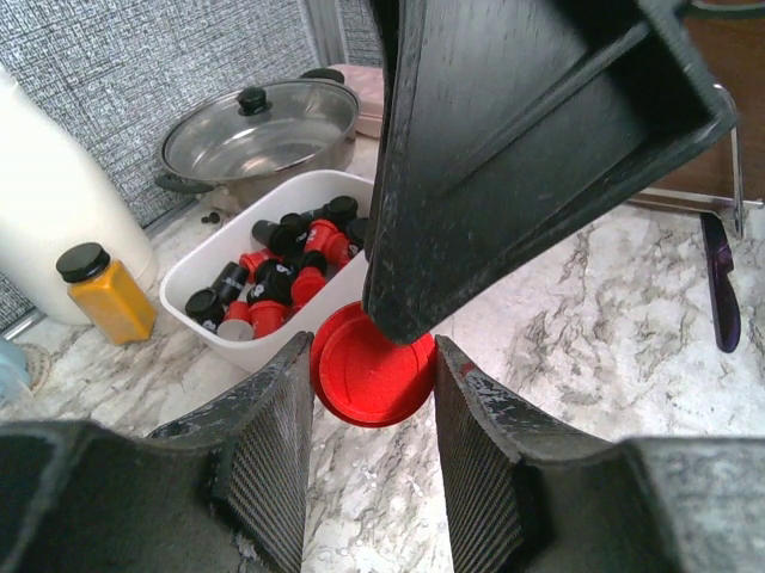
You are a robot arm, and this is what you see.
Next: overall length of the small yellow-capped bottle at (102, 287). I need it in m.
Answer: about 0.111 meters
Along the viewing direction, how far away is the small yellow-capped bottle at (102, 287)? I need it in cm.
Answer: about 42.6 centimeters
